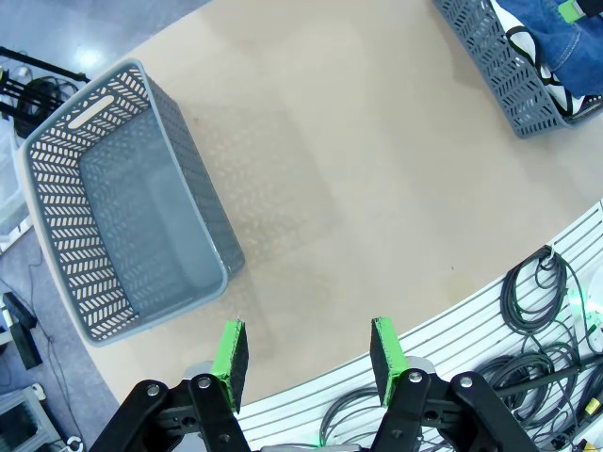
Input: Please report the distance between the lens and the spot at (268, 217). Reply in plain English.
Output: About 18.2 inches.
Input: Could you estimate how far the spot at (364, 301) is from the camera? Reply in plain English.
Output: 18.1 inches from the camera.
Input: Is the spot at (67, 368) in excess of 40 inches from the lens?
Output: Yes
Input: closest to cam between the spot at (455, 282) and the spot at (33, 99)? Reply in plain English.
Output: That would be the spot at (455, 282).
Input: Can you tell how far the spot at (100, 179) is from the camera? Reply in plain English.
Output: Somewhere near 18.7 inches.
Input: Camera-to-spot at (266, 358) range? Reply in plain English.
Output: Approximately 18.6 inches.
